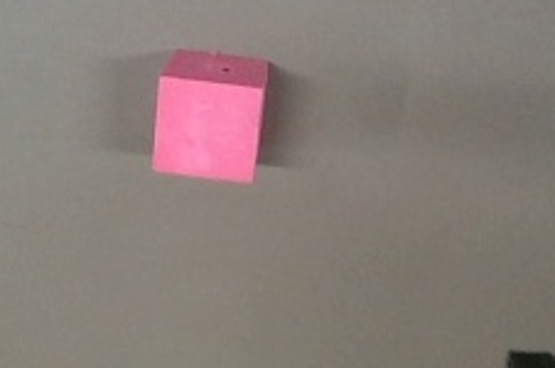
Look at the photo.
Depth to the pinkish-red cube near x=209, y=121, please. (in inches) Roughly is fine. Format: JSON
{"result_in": 22}

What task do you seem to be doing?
I may be about to pick up the pink block, but the photo alone doesn't make the task certain.

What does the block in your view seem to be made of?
It looks like painted wood, though I can't be certain from this view.

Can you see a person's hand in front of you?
No, I don't see a hand in view.

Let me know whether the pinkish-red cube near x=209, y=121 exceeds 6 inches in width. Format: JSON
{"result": false}

